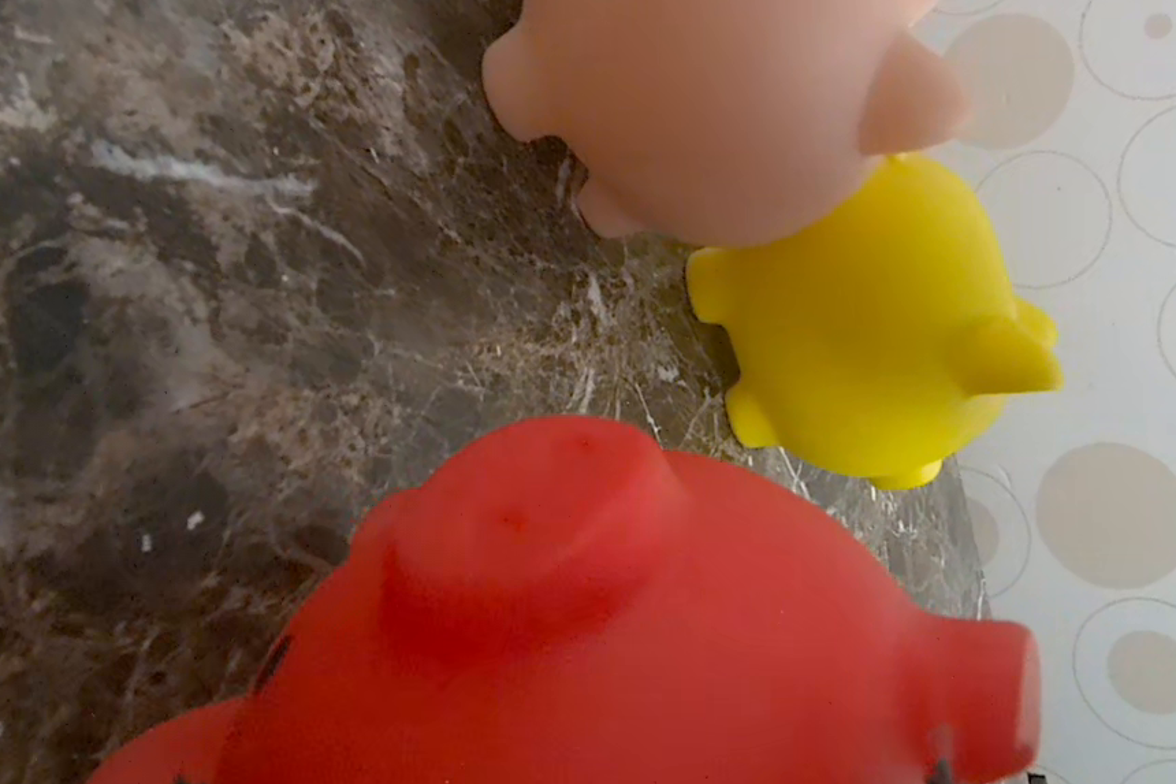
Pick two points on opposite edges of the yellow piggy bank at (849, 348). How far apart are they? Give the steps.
Real size ≈ 10.6 cm
Opposite edges: (728, 407), (1009, 272)
Size in pixels = √((1009 − 728)² + (407 − 272)²) = 312 px
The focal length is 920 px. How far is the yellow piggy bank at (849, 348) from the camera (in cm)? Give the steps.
Distance from the camera = focal length × real size ÷ size in pixels = 920 × 10.6 ÷ 312 = 31.3 cm
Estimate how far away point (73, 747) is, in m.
0.128
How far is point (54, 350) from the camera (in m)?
0.138
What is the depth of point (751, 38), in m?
0.223
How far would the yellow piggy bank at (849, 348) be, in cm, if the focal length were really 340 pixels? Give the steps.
Distance from the camera = focal length × real size ÷ size in pixels = 340 × 10.6 ÷ 312 = 11.6 cm
